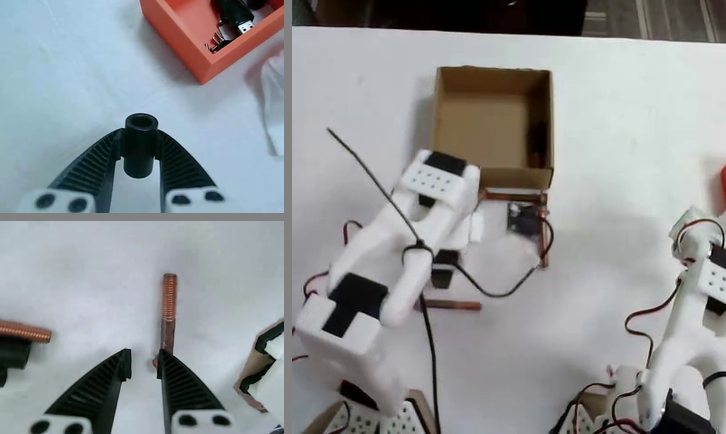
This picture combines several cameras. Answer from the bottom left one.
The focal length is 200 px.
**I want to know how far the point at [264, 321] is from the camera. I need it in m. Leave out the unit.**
0.180

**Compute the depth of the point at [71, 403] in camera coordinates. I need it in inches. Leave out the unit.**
3.4

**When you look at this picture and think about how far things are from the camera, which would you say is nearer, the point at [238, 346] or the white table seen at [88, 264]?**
white table seen at [88, 264]

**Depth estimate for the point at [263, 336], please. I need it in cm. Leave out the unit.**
18.8

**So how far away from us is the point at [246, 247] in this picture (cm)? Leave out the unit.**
14.1

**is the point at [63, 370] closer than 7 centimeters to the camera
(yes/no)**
No

